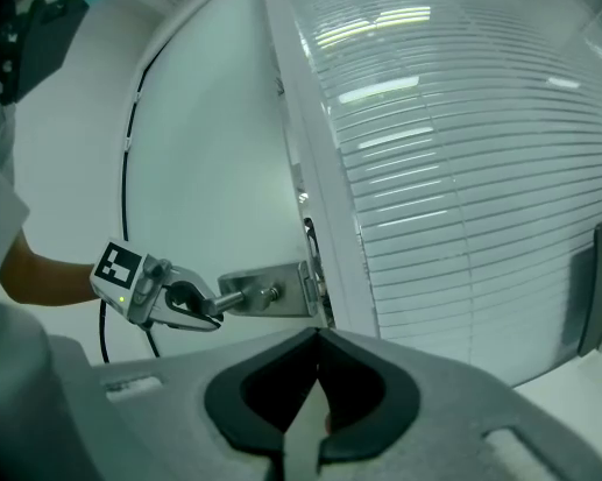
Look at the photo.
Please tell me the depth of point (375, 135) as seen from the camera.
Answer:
208mm
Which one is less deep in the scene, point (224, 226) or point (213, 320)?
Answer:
Point (213, 320)
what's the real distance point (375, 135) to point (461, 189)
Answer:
139mm
